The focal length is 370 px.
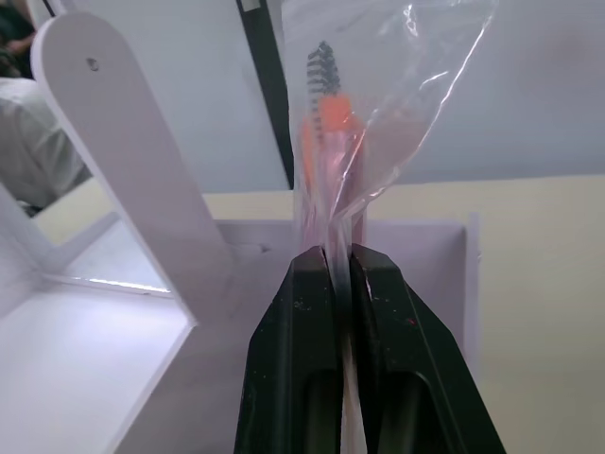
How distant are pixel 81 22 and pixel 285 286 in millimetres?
102

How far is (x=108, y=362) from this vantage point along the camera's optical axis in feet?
0.555

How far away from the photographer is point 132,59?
12.7 centimetres

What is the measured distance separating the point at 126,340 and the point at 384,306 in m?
0.157

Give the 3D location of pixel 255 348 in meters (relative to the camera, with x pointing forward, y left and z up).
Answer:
(0.064, 0.008, -0.022)

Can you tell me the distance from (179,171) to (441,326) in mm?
116

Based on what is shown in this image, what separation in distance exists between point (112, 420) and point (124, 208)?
0.270ft

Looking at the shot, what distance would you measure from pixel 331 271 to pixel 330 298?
0.042ft

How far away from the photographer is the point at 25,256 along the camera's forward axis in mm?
242

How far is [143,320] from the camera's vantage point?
0.619 feet

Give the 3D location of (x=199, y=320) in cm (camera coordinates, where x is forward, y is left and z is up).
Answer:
(16.2, 4.5, -4.3)

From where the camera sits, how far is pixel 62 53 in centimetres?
10.6

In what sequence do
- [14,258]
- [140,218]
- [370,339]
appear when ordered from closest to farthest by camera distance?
[370,339], [140,218], [14,258]

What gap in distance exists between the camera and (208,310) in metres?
0.167

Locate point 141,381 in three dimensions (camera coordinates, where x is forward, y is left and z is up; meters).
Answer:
(0.153, 0.067, -0.066)

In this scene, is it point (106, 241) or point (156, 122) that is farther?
point (106, 241)

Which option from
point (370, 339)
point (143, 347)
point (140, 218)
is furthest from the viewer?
point (143, 347)

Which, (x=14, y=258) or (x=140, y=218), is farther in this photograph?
(x=14, y=258)

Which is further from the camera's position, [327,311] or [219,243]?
[219,243]

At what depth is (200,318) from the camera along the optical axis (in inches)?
6.42

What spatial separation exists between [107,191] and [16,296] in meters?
0.175

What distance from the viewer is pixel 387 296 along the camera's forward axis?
0.226ft

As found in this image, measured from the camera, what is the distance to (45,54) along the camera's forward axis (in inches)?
4.03
